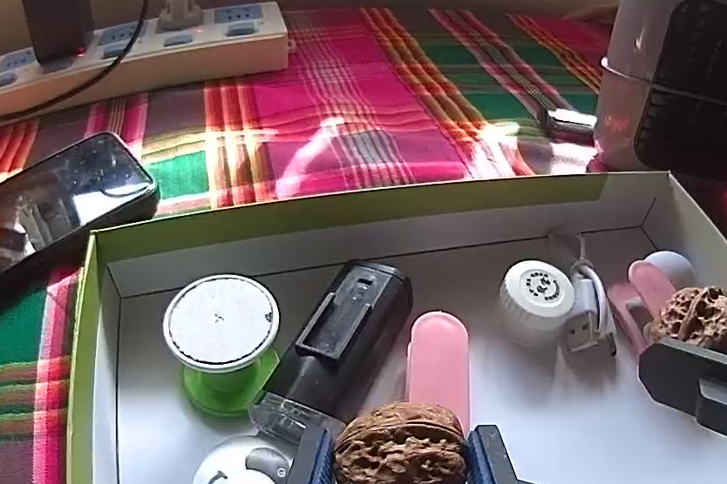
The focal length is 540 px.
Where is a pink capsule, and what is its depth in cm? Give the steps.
Location: (438, 363)
Endpoints: (406, 375), (469, 373)
Apparent span = sqrt((469 - 406)^2 + (375 - 373)^2) = 63 px
Physical span: about 1.9 cm
Distance = focal length * physical span / apparent span = 540 * 1.9 / 63 = 16.3 cm
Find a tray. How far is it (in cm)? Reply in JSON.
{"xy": [582, 202], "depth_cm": 21.7}
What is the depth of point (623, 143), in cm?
25.2
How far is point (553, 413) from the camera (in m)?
0.176
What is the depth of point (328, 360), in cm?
15.4
